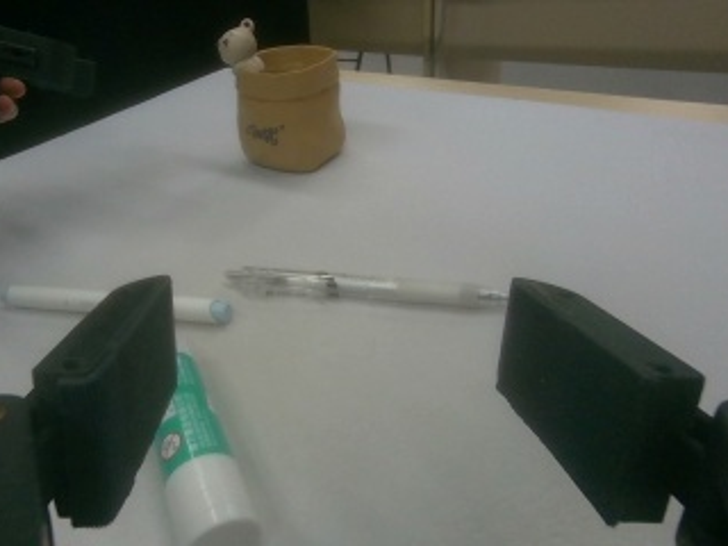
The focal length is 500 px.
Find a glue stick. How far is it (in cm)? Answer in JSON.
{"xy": [208, 501], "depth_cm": 15.3}
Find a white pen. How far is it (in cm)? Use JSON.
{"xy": [194, 310], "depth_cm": 25.4}
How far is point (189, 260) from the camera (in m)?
0.310
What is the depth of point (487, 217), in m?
0.303
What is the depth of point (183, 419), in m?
0.180
